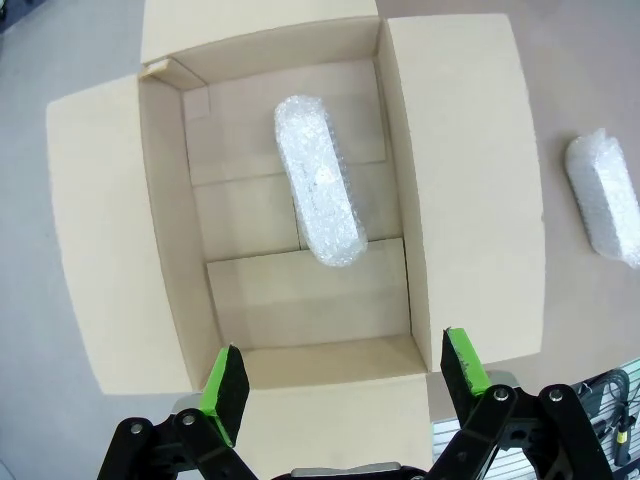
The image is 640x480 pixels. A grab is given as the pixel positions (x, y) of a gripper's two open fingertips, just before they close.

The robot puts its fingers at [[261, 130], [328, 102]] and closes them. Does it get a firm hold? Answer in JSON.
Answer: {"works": false, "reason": "off_balance"}

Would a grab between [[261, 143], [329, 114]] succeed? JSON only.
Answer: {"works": false, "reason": "off_balance"}

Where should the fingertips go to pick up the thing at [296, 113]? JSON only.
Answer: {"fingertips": [[284, 192], [355, 170]]}

